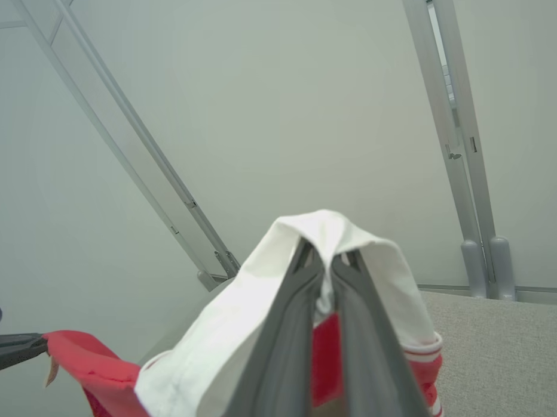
how far pixel 120,308 from pixel 132,294
Measure in mm.
=> approximately 50 mm
Please compute the straight-line distance between pixel 128,259 and pixel 149,282. Measure in mm.
=> approximately 97 mm
What is the distance between the camera and pixel 128,259 (mm)?
=> approximately 960 mm
Guess how far pixel 120,308 is from the lens. Measure in mm.
=> approximately 918 mm
For this image, determine the depth of pixel 192,296. Measure in mm.
=> approximately 1096 mm
